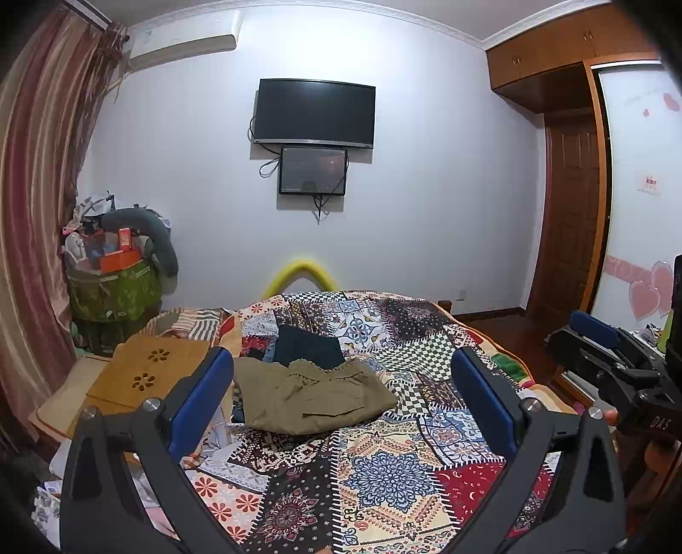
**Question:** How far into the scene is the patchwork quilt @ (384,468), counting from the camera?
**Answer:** ~31.1 cm

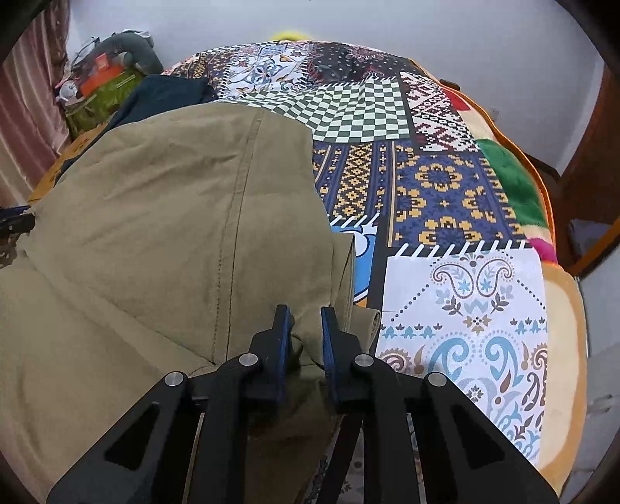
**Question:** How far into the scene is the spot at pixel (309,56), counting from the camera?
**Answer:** ~39.3 cm

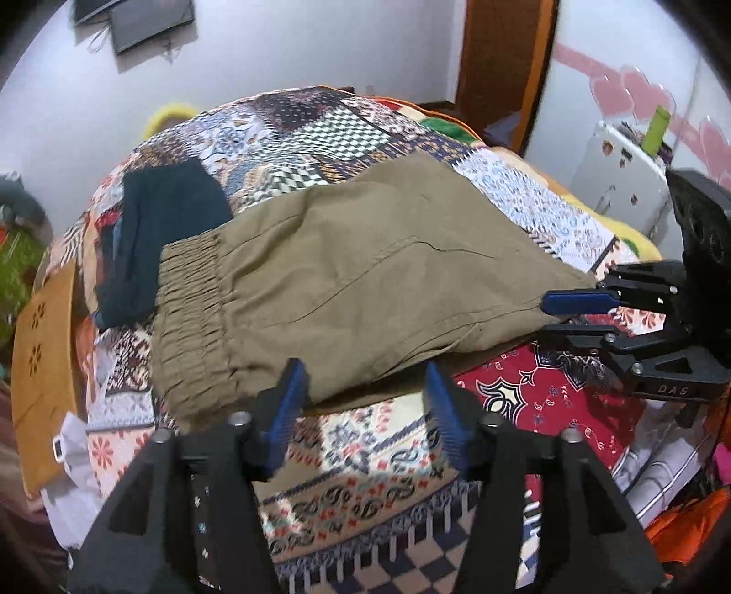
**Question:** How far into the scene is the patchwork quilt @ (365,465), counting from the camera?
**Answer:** ~12.0 cm

